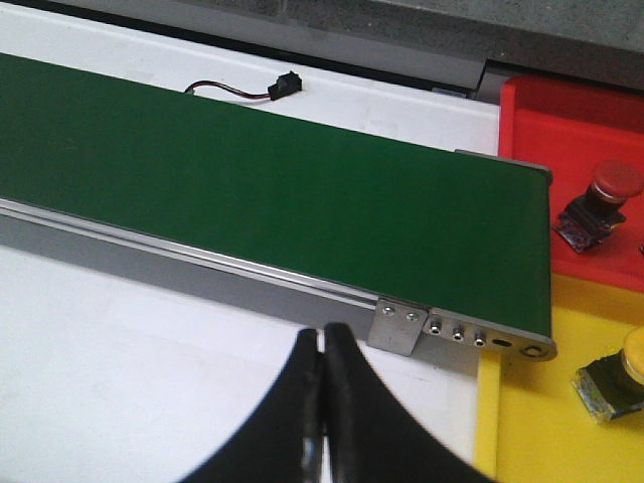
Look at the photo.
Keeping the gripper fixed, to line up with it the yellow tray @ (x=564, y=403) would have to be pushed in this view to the left.
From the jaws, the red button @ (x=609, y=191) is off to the right as seen in the photo.
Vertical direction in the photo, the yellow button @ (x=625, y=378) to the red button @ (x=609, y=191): up.
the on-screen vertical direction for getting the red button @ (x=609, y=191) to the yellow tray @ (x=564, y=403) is down
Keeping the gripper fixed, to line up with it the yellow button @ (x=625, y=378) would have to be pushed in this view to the left.
